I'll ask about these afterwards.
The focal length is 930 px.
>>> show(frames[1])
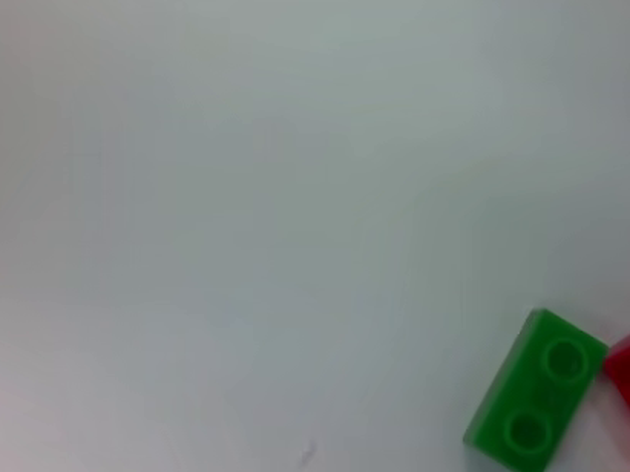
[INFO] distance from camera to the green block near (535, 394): 7.4 inches
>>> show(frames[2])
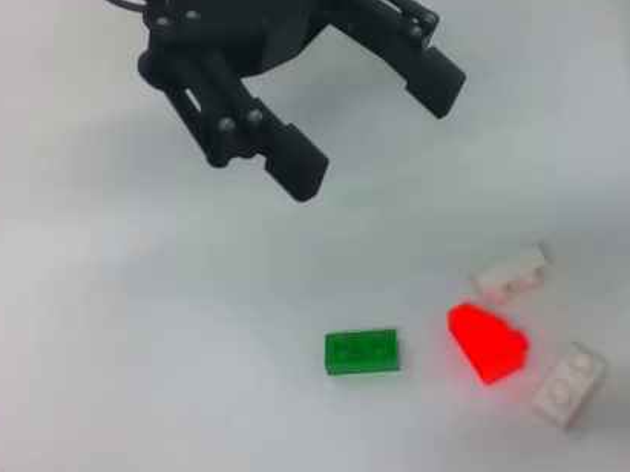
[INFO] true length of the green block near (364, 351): 1.2 inches
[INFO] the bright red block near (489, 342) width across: 0.9 inches
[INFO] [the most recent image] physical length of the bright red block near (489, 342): 1.4 inches
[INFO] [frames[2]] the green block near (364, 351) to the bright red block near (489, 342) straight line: 2.1 inches
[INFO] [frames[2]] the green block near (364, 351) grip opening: 0.7 inches
